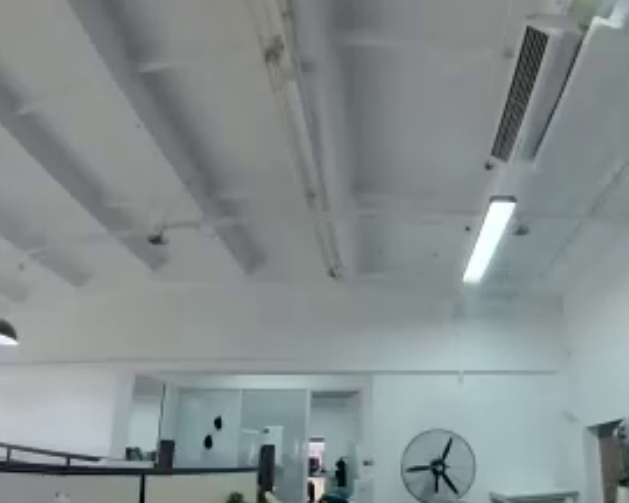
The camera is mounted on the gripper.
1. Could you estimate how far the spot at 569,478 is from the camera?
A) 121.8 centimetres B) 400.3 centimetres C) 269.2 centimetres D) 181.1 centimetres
C
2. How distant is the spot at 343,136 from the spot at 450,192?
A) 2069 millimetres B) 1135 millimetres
B
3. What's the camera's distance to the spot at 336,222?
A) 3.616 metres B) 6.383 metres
A
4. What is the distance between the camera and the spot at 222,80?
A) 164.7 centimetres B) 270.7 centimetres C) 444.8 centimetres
B
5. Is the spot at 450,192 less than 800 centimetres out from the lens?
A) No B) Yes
B
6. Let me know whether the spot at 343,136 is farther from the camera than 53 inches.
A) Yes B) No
A
